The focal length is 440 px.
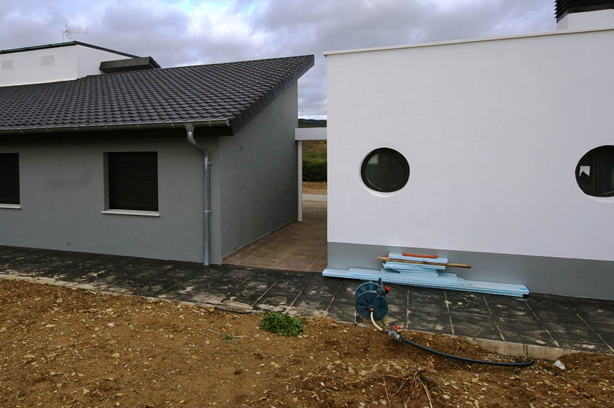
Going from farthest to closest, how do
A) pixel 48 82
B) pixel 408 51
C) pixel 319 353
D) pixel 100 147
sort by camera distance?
pixel 48 82 → pixel 100 147 → pixel 408 51 → pixel 319 353

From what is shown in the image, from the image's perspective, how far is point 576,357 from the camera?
4.79m

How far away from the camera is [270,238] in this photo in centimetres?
991

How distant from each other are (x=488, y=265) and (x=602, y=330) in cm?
151

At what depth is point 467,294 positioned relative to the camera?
6402 mm

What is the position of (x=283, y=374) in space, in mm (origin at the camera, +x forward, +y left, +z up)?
(4013, 242, -1464)

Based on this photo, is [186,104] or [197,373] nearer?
[197,373]

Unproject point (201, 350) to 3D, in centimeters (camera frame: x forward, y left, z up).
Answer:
(443, 108, -144)

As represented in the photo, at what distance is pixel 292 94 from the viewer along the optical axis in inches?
463

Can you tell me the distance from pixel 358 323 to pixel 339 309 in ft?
1.49

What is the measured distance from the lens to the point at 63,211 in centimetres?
804

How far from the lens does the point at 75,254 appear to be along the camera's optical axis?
26.2ft

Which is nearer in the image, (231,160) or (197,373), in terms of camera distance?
(197,373)

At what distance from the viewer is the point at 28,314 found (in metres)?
5.15

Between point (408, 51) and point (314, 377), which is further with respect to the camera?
point (408, 51)

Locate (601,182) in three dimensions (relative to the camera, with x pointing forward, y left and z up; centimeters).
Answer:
(646, -377, 33)

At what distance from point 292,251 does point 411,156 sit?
317 cm

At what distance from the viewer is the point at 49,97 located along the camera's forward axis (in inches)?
392

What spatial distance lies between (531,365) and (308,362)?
6.85ft

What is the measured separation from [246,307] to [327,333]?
45.9 inches

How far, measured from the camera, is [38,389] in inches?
139

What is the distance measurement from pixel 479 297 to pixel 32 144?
820 centimetres

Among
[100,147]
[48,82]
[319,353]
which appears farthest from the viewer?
[48,82]
